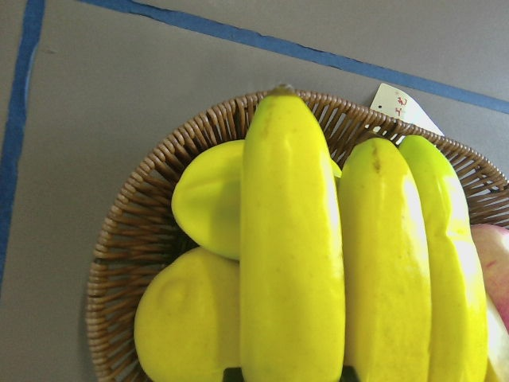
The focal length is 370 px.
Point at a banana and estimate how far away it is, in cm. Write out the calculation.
Position in the image: (292, 282)
Endpoints: (241, 234), (340, 234)
Span in pixels = 340 - 241 = 99 px
Real span: about 3.6 cm
Distance = focal length * real span / span in pixels = 370 * 3.6 / 99 = 13.5 cm
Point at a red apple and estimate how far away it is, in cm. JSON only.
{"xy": [490, 238], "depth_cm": 23.2}
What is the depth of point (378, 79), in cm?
27.6
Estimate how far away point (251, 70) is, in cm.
24.6
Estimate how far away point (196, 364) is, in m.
0.167
